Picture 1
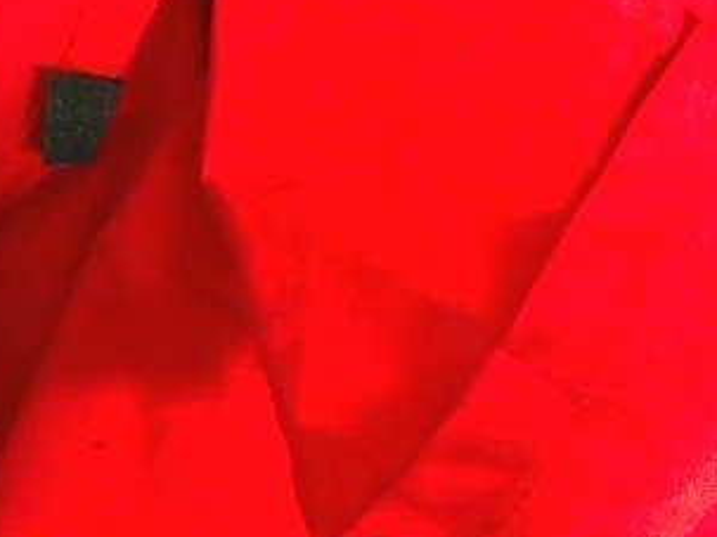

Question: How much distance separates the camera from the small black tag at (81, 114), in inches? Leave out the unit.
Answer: 6.8

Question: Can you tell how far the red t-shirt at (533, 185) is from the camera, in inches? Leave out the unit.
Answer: 8.5

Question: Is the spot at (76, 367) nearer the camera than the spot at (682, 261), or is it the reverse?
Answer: spot at (76, 367)

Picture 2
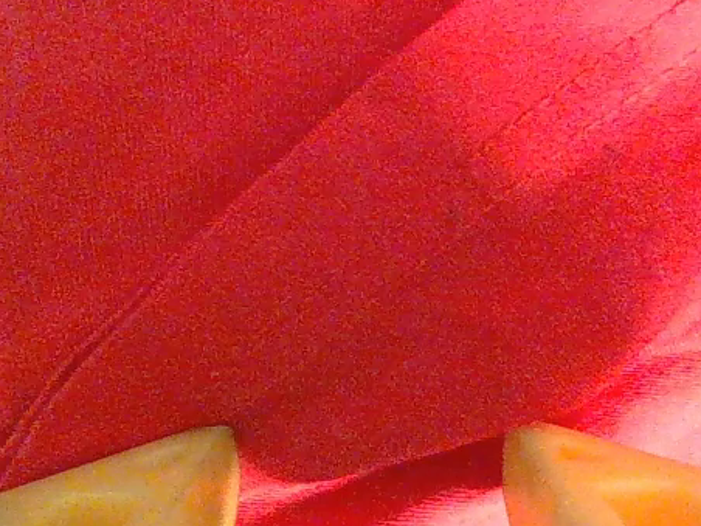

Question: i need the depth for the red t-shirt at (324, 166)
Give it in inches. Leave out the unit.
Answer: 3.1

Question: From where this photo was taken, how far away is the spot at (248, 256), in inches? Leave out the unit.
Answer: 3.2

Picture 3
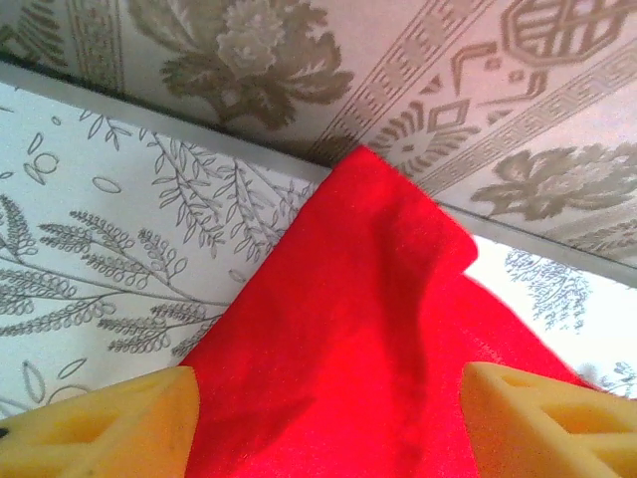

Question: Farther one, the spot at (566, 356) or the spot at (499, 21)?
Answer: spot at (566, 356)

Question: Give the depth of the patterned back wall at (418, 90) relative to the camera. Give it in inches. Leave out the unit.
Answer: 4.9

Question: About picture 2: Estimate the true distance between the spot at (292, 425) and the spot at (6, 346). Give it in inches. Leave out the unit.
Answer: 1.6

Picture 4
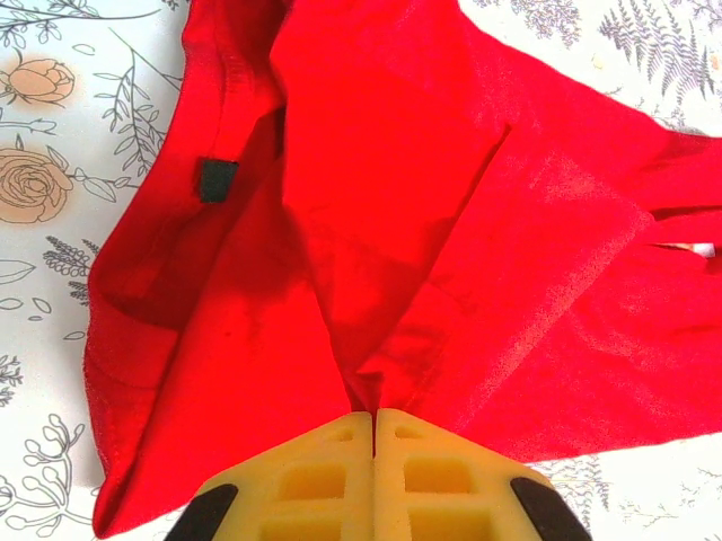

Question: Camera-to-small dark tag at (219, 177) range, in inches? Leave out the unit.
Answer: 6.7

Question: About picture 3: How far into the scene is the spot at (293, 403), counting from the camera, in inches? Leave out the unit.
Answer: 4.5

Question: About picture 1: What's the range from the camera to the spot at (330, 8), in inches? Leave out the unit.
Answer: 8.0

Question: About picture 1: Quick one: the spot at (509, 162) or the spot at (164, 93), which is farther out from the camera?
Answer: spot at (509, 162)

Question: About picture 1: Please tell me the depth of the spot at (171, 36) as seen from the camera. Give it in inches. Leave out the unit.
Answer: 7.4

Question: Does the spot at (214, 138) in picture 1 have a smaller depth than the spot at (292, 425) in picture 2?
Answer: no

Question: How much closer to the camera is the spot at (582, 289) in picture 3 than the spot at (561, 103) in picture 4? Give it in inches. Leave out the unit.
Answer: 3.4

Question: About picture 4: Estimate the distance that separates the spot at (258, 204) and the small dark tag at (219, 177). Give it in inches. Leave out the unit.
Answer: 0.7

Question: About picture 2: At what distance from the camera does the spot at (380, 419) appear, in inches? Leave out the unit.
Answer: 3.5

